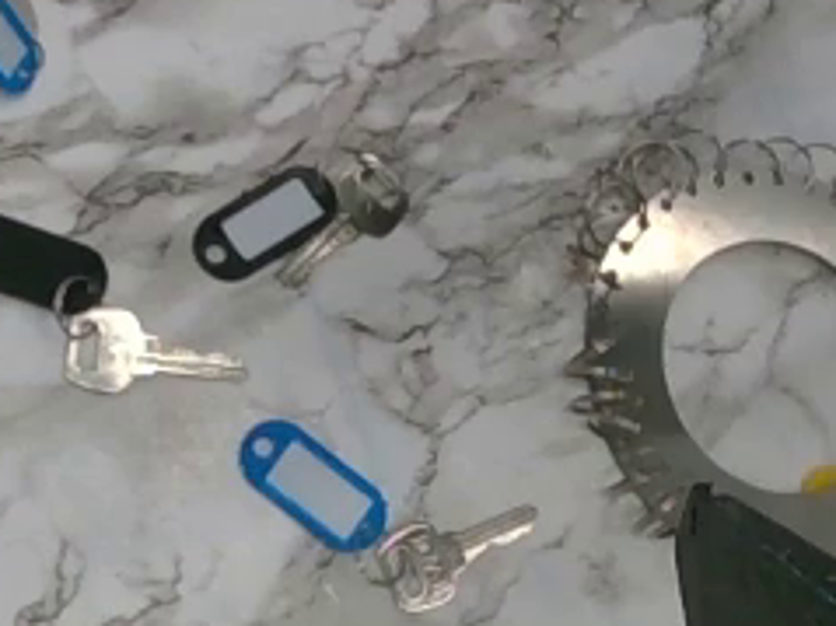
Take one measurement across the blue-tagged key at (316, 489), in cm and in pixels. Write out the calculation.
Real size ≈ 4.8 cm
Edges: (250, 437), (379, 538)
Size in pixels = √((379 - 250)² + (538 - 437)²) = 164 px
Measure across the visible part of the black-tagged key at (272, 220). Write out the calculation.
Real size ≈ 4.8 cm
Edges: (200, 265), (331, 185)
Size in pixels = √((331 - 200)² + (265 - 185)²) = 153 px
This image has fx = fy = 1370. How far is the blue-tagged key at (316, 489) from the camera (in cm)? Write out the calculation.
Depth = focal length · real size / size in pixels = 1370 · 4.8 / 164 = 40.1 cm
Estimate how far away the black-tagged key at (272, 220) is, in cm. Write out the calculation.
Depth = focal length · real size / size in pixels = 1370 · 4.8 / 153 = 43.0 cm
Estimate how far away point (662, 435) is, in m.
0.439
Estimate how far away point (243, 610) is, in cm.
39.0
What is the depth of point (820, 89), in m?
0.496
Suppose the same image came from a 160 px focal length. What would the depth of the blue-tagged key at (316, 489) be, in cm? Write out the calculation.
Depth = focal length · real size / size in pixels = 160 · 4.8 / 164 = 4.7 cm
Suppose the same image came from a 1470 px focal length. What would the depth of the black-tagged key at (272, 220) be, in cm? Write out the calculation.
Depth = focal length · real size / size in pixels = 1470 · 4.8 / 153 = 46.1 cm
